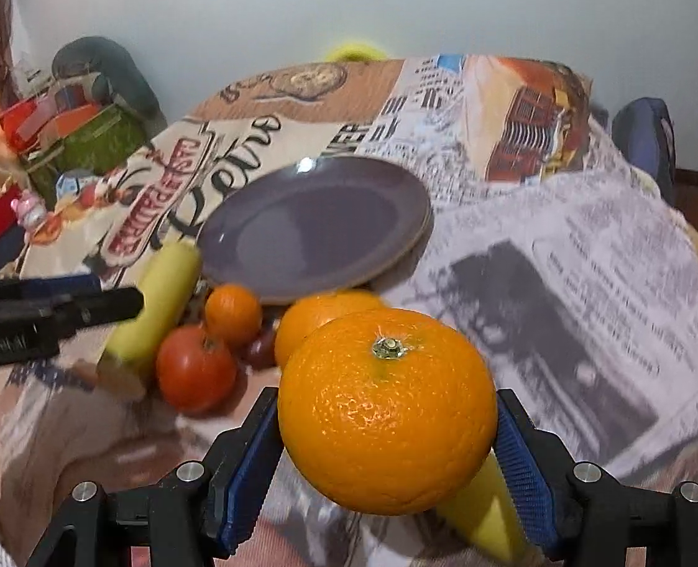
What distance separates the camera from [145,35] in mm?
1206

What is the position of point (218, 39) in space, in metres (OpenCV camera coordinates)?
(-0.528, -0.948, 1.220)

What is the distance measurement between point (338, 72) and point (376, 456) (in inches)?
26.29

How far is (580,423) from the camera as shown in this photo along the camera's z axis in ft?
0.53

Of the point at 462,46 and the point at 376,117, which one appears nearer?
the point at 376,117

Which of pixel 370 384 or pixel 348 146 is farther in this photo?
pixel 348 146

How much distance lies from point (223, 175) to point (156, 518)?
1.403 feet

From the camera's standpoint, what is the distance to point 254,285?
0.27 metres

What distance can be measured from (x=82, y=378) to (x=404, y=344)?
265 millimetres

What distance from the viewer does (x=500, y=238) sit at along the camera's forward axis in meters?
0.27

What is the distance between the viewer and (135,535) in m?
0.06

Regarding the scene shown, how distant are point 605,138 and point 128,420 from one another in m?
0.61

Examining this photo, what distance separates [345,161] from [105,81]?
1.52 metres

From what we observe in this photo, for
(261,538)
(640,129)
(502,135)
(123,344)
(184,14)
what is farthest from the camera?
(184,14)

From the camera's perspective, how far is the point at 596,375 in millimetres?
179

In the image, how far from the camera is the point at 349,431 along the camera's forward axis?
0.08 metres

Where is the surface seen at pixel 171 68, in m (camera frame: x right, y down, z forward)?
(-0.767, -0.907, 1.315)

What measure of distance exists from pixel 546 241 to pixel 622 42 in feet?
4.39

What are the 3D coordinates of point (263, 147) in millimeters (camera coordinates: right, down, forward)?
(-113, -176, 471)

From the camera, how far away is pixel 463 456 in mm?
83

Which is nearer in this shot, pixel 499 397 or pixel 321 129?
pixel 499 397

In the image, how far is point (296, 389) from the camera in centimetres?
9.6

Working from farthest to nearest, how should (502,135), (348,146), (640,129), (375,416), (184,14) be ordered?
(184,14) → (640,129) → (348,146) → (502,135) → (375,416)
